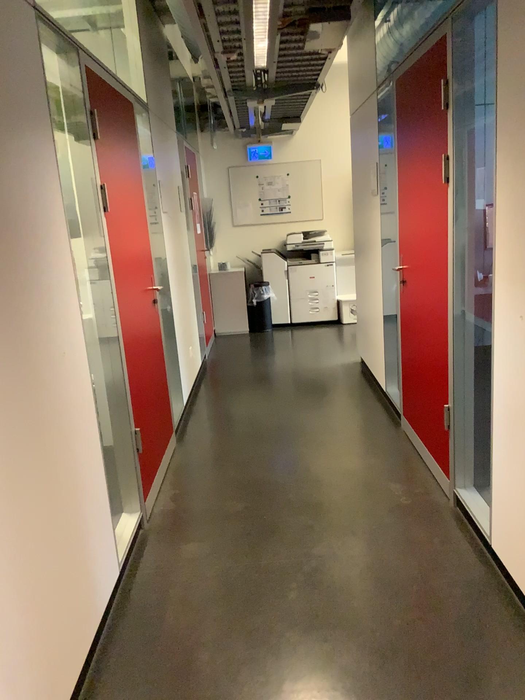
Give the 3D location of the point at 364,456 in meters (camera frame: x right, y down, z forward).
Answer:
(0.60, 0.67, 3.39)

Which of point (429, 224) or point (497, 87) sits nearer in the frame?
point (497, 87)

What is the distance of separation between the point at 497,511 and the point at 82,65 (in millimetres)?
2396

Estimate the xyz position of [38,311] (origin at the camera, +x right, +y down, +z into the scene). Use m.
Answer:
(-0.65, -0.09, 1.70)

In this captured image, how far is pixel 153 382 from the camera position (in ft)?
10.9

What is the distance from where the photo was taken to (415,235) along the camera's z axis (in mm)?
2988

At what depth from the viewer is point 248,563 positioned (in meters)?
2.45

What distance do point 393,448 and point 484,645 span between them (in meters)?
1.59

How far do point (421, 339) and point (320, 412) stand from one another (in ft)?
4.36

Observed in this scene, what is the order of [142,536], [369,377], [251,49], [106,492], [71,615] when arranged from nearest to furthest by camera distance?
[71,615], [106,492], [142,536], [251,49], [369,377]

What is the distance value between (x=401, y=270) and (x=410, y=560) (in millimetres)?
1580

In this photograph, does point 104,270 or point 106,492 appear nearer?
point 106,492

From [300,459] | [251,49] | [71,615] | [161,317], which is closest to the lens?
[71,615]

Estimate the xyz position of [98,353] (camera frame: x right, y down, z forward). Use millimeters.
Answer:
(-683, 44, 2441)

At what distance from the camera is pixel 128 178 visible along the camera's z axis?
3.05m

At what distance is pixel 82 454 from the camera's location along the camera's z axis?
6.59ft

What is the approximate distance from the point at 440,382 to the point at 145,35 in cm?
303

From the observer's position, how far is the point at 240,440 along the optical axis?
3773mm

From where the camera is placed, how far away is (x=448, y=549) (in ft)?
8.01

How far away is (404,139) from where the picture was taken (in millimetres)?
3139

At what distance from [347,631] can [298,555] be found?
491mm

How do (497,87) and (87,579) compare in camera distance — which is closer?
(497,87)

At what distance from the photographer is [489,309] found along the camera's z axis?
245cm
